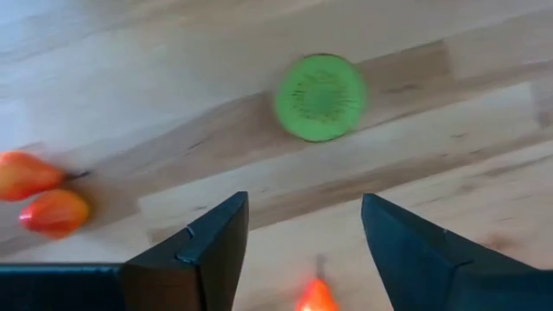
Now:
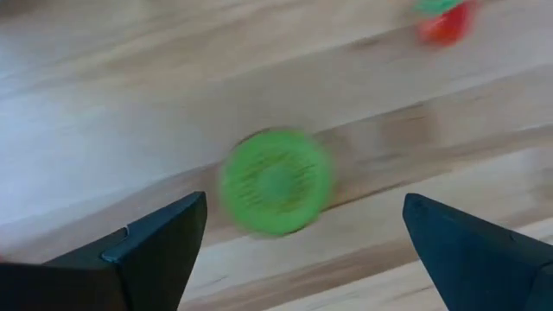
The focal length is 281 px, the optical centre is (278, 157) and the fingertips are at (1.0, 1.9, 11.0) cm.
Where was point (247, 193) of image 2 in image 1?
[298, 106]
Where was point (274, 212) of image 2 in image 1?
[318, 123]
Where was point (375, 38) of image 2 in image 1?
out of view
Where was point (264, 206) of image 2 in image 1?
[311, 117]
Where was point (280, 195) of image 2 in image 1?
[324, 108]
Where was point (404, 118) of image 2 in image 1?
[425, 53]
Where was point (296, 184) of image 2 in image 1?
[337, 101]
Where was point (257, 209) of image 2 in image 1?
[305, 119]
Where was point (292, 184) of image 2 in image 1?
[333, 101]
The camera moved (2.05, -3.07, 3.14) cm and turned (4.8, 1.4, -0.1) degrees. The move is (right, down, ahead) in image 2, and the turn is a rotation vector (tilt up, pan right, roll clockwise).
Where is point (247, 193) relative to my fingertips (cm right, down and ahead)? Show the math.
Same point in image 1: (298, 106)
Lens distortion: small
Without the rotation = (298, 106) rotated by (-4.8, -1.4, 0.1) degrees = (291, 130)
Parallax in y = 130 - 193 = -63 px
Pixels from centre = 130 - 157 = -27 px
Depth = (focal length * move down - pixels from centre * move ahead) / parallax = (281 * (-3.07) - (-27) * 3.14) / (-63) = (-862.67 - (-84.78)) / (-63) = -777.89 / (-63) = 12.3 cm
Right of the camera = (x - centre x) * depth / focal length = (247 - 278) * 12.3 / 281 = -1.4 cm
Down from the camera = (y - centre y) * depth / focal length = (193 - 157) * 12.3 / 281 = 1.6 cm
Offset = (right, down, depth) - fingertips = (-1.4, 1.6, 12.3) - (1.0, 1.9, 11.0) = (-2.4, -0.3, 1.3) cm
Would the fingertips close on that exact spot? maybe
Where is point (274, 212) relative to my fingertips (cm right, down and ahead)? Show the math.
Same point in image 1: (318, 123)
Lens distortion: small
Without the rotation = (318, 123) rotated by (-4.8, -1.4, 0.1) degrees = (311, 147)
Parallax in y = 147 - 212 = -65 px
Pixels from centre = 147 - 157 = -10 px
Depth = (focal length * move down - pixels from centre * move ahead) / parallax = (281 * (-3.07) - (-10) * 3.14) / (-65) = (-862.67 - (-31.4)) / (-65) = -831.27 / (-65) = 12.8 cm
Right of the camera = (x - centre x) * depth / focal length = (274 - 278) * 12.8 / 281 = -0.2 cm
Down from the camera = (y - centre y) * depth / focal length = (212 - 157) * 12.8 / 281 = 2.5 cm
Offset = (right, down, depth) - fingertips = (-0.2, 2.5, 12.8) - (1.0, 1.9, 11.0) = (-1.2, 0.6, 1.8) cm
Would the fingertips close on that exact spot? no
